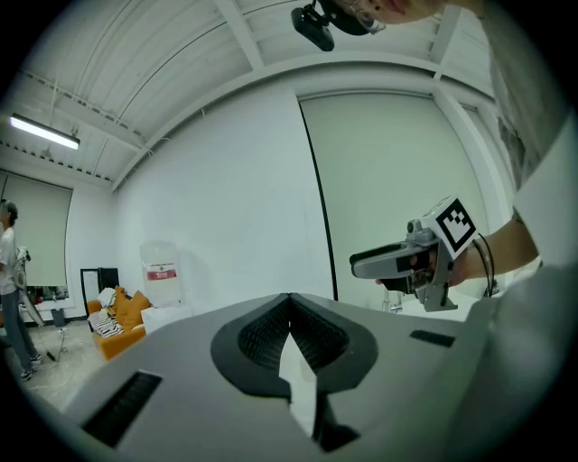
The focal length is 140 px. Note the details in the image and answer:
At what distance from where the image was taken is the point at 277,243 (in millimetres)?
735

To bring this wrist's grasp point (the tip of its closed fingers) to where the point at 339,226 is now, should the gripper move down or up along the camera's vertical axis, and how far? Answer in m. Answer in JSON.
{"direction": "up", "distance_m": 0.071}

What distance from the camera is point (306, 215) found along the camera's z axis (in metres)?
0.716

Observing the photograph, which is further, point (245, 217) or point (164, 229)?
point (164, 229)

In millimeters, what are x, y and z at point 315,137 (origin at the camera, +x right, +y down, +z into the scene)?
(207, -722, 939)

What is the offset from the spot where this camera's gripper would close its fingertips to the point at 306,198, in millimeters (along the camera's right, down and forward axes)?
(87, -221, 617)

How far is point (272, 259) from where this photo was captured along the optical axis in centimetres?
73.1

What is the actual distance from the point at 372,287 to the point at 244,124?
1.519 m

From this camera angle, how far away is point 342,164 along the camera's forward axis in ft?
2.851

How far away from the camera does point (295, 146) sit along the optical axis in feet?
2.577

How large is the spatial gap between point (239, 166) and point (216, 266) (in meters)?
0.699

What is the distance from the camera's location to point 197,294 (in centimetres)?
83.5

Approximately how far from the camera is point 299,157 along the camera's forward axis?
30.32 inches

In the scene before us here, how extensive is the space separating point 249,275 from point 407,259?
2.481 ft

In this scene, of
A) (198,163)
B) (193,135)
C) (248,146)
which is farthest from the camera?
(193,135)

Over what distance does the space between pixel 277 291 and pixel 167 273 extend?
75.3 cm

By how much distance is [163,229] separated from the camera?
1.018m

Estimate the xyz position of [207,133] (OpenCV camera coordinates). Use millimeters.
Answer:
(-789, -935, 1037)

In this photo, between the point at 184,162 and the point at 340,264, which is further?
the point at 184,162

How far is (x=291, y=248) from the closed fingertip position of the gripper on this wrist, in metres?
0.606

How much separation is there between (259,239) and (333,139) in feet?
3.004

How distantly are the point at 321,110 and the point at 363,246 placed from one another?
1188mm

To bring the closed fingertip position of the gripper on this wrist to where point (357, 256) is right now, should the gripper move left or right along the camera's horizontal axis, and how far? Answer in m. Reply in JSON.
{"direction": "right", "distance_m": 0.117}

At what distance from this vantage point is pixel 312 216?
2.325ft

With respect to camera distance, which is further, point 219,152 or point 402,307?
point 219,152

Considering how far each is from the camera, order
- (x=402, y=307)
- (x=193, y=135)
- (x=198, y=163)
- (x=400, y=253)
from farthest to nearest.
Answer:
(x=193, y=135) > (x=198, y=163) > (x=402, y=307) > (x=400, y=253)

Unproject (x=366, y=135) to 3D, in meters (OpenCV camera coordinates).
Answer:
(0.597, -0.731, 0.853)
